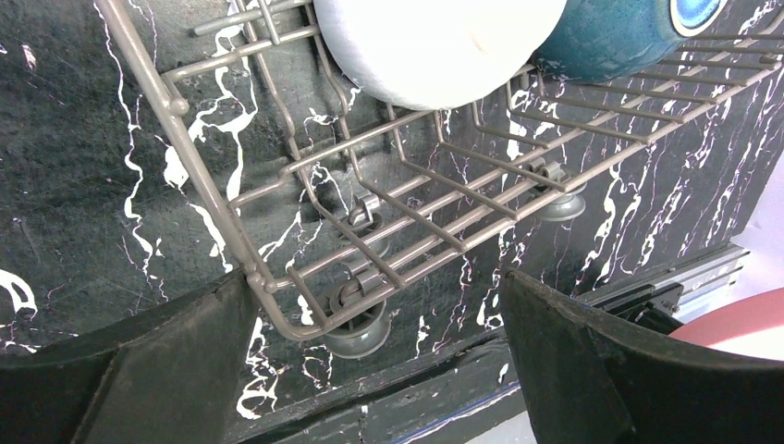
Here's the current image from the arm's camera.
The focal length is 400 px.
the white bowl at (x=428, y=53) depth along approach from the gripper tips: 0.072m
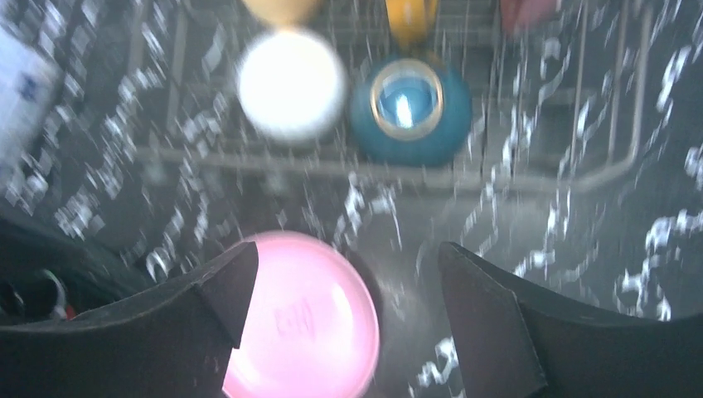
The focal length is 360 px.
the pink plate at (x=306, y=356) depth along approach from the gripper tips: 0.042m
